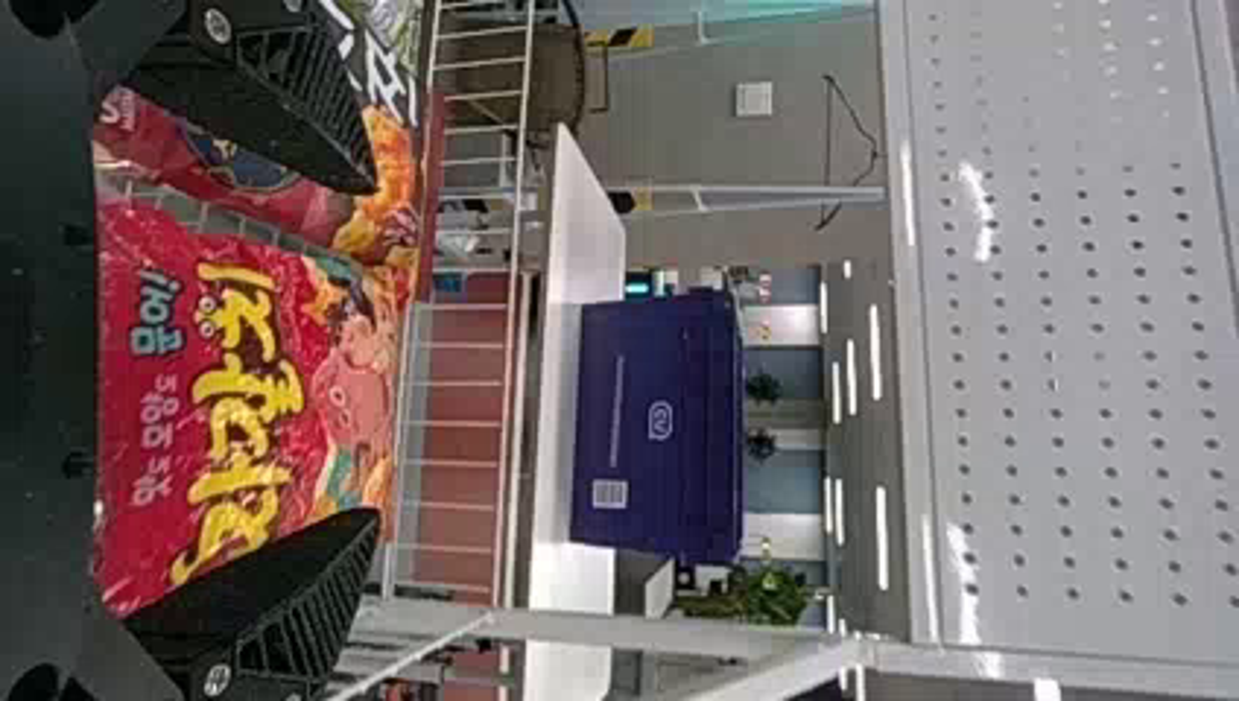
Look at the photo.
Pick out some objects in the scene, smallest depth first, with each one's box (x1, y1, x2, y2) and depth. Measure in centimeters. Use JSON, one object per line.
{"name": "perforated metal shelf", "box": [882, 0, 1239, 669], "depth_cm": 36.9}
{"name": "blue storage box", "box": [570, 289, 745, 564], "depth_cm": 125.1}
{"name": "white table", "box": [523, 129, 625, 701], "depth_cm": 143.3}
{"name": "green potted plant", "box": [745, 429, 777, 461], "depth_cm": 1023.5}
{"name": "green potted plant", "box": [745, 371, 783, 403], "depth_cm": 1033.5}

